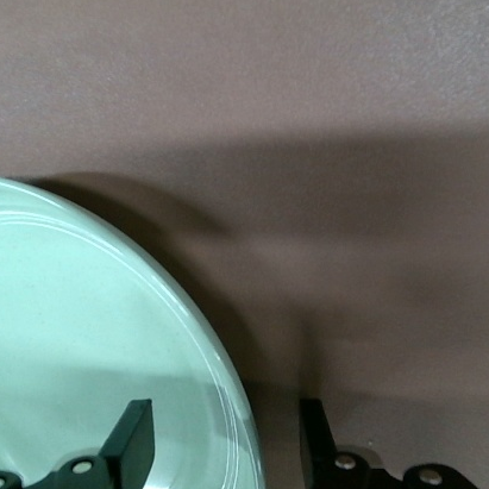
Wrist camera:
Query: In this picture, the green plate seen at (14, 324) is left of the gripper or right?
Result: left
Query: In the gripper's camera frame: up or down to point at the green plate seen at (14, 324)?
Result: up
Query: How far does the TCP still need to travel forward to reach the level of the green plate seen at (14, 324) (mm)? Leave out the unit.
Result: 26
